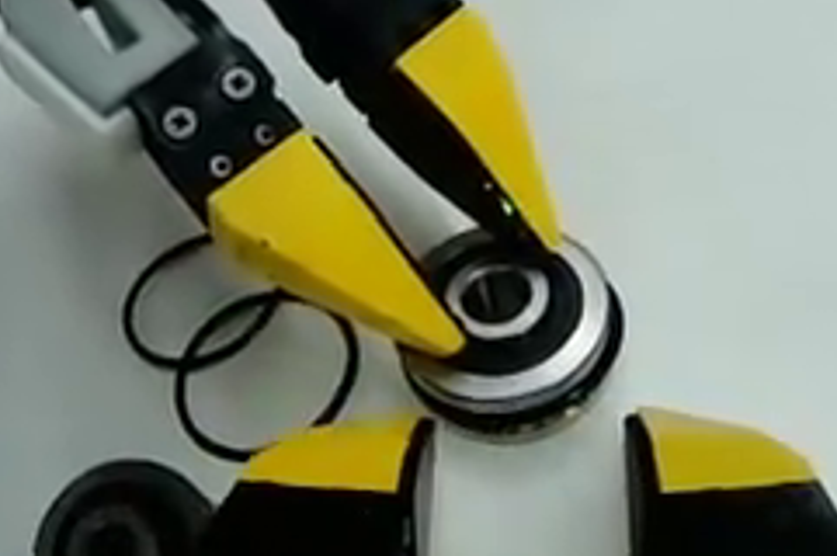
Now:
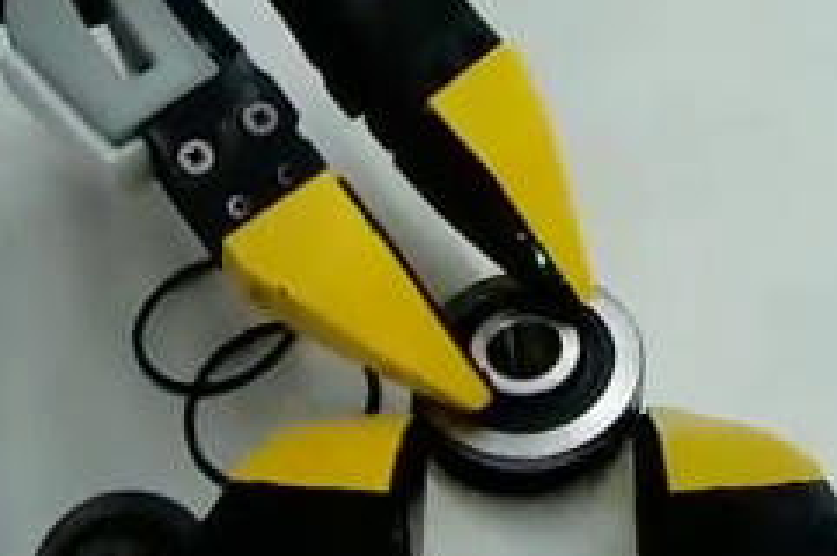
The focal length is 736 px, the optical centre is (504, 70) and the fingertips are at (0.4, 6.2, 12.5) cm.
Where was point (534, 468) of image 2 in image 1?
[507, 408]
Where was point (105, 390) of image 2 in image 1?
[99, 369]
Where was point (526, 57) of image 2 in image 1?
[488, 18]
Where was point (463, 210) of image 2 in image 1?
[433, 164]
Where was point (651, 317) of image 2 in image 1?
[630, 290]
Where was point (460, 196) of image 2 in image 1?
[429, 151]
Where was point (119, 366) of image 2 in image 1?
[111, 346]
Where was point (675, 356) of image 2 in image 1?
[666, 344]
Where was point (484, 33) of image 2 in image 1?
out of view
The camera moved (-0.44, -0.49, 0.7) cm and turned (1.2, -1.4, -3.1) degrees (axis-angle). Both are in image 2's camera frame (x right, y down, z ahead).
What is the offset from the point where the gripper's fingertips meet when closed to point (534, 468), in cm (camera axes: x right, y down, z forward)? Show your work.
Same point in image 1: (507, 408)
Lens distortion: too large to triangulate
Estimated depth ≈ 11.1 cm
Right of the camera ≈ 0.5 cm
Down from the camera ≈ 6.7 cm
From the fingertips = (right, down, depth) - fingertips = (0.5, 6.7, 11.1) - (0.4, 6.2, 12.5) = (0.1, 0.5, -1.4) cm
Between the fingers? yes
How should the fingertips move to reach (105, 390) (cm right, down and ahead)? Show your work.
Same point in image 1: (99, 369)
Lens distortion: too large to triangulate
Estimated depth ≈ 13.9 cm
Right of the camera ≈ -9.1 cm
Down from the camera ≈ 7.3 cm
From the fingertips = (right, down, depth) - fingertips = (-9.1, 7.3, 13.9) - (0.4, 6.2, 12.5) = (-9.5, 1.1, 1.4) cm
Between the fingers? no
